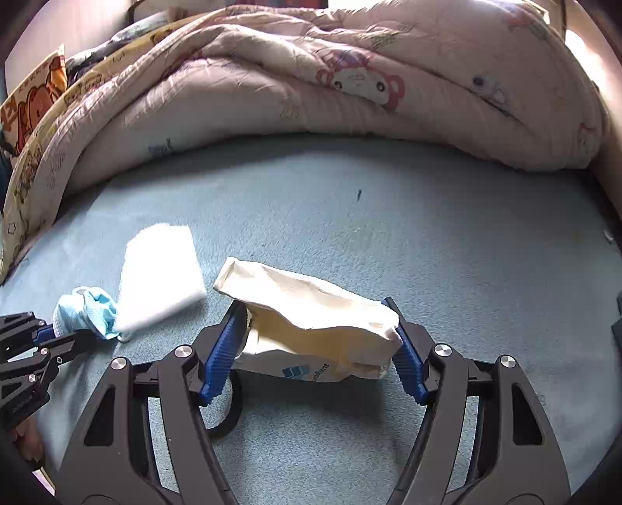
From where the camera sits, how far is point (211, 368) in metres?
0.068

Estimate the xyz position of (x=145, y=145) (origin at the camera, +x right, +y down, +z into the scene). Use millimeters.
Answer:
(-243, -148, 266)

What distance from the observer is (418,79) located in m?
0.198

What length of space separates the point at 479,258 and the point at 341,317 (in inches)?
5.27

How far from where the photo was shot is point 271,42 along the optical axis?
0.221 metres

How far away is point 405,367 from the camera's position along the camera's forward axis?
7.7cm

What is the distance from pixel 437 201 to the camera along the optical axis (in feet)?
0.644

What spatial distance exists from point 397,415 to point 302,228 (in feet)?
0.471

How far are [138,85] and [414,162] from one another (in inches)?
16.07

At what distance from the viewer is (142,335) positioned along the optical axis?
0.420ft

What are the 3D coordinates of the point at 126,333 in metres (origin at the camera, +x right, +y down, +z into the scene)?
(-0.133, 0.061, 0.126)

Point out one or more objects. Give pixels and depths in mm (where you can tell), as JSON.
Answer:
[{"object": "crumpled cream paper wrapper", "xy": [315, 318], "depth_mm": 89}, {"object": "mask", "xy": [98, 312]}]

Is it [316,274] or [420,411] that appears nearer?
[420,411]

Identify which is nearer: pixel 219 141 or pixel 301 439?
pixel 301 439

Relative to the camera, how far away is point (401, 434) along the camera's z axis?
3.41 inches

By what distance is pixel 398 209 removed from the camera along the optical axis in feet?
0.628

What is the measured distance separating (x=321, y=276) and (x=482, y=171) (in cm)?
24.1

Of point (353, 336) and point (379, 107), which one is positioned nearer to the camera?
point (353, 336)
